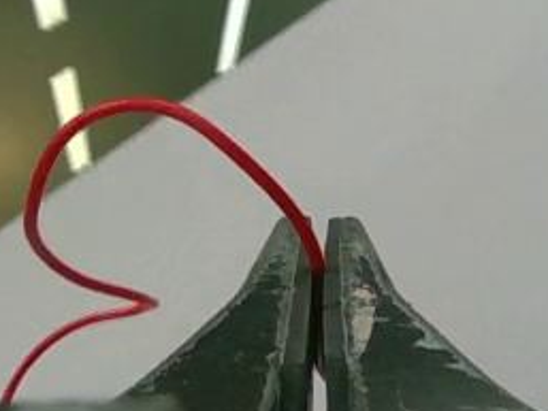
how far away is the surface at <369, 64> from the camera in this shot
No need to be exact. Tell me briefly.
Around 81 cm.

I want to know how far the surface at <455, 407> is from the camera. No need to be exact. Tell me briefly.
The surface at <455, 407> sits about 8 cm away.

How long would a straight line from the surface at <124, 258> to the surface at <13, 322> be? No need to be exact. Tell me briefly.
approx 9 cm

How far from the camera would you say the surface at <150, 169> is? No need to be exact. Tell me briefly.
The surface at <150, 169> sits about 76 cm away.

Depth of the surface at <427, 211> from the viewer? No need to be exact. Tell me briefly.
Roughly 79 cm.

how far away is the surface at <33, 314> from the camera in this shot
No need to be exact. Tell me briefly.
Somewhere near 72 cm.

